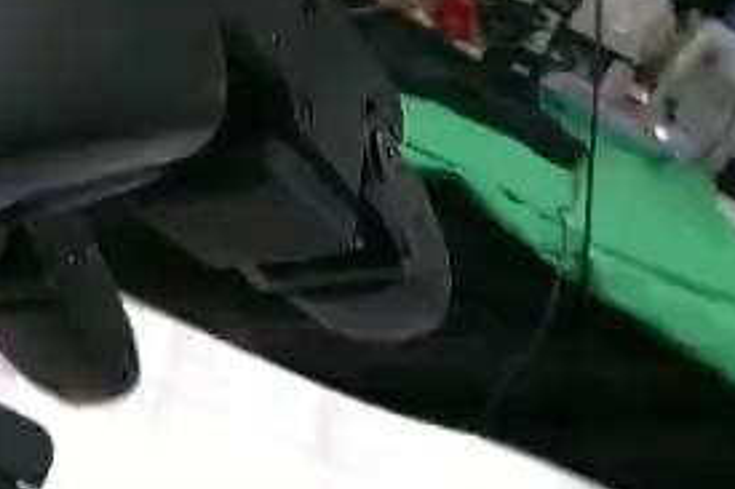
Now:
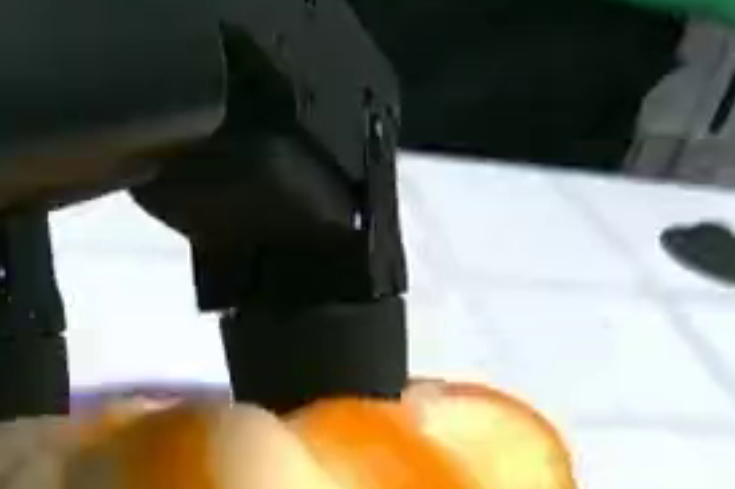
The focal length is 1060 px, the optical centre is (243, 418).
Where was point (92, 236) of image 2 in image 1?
[384, 479]
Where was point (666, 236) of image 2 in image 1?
out of view
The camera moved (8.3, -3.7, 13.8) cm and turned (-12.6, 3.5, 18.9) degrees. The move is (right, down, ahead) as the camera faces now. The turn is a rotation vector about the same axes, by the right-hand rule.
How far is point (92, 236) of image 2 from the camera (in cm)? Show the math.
Match in image 1: (384, 479)
Lens distortion: small
With the camera's turn undone = (384, 479) rotated by (12.6, -3.5, -18.9) degrees = (295, 210)
Disparity in x = 295 − 92 = 203 px
Pixels from centre = 295 − 243 = 52 px
Depth = (focal length × move right − pixels from centre × move ahead) ÷ disparity = (1060 × 8.3 − 52 × 13.8) ÷ 203 = (8798 − 717.6) ÷ 203 = 8080.4 ÷ 203 = 39.8 cm
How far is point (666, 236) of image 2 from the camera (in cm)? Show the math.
Match in image 1: out of view, so can't triangulate
Estimated depth ≈ 49.3 cm
